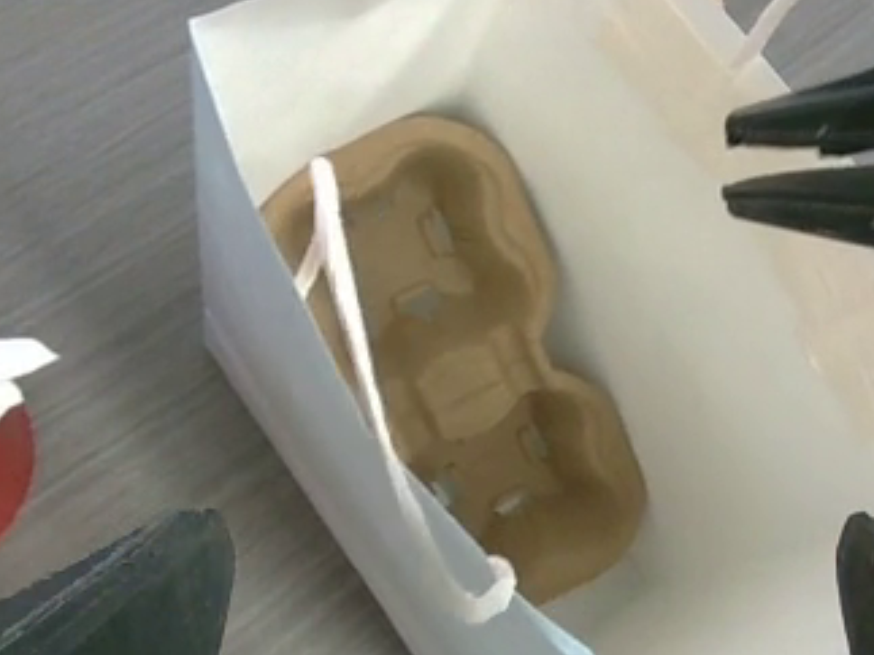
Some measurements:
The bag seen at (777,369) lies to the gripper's right.
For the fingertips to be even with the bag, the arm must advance 0.144m.
